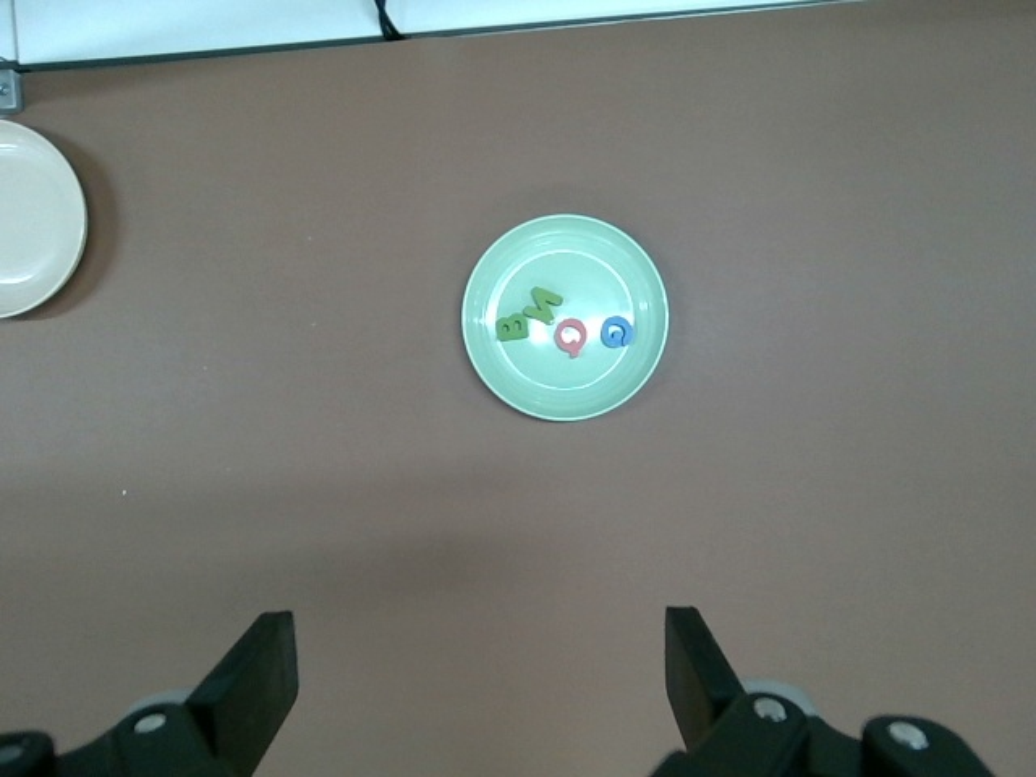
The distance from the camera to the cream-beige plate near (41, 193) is 25.1 inches.
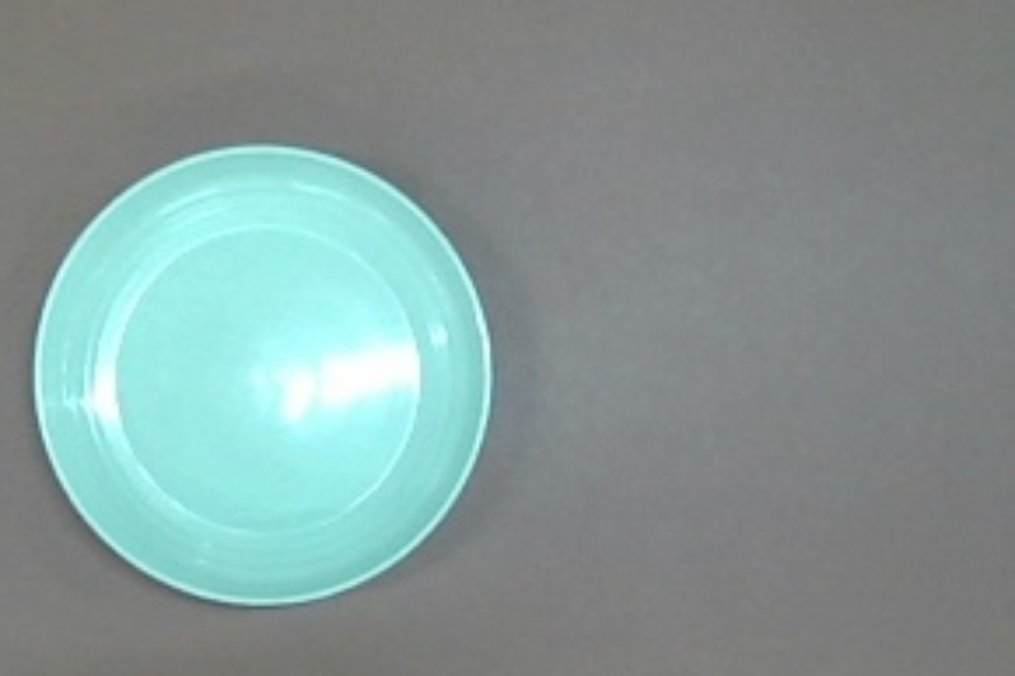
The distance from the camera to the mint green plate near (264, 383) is 23.8 inches.
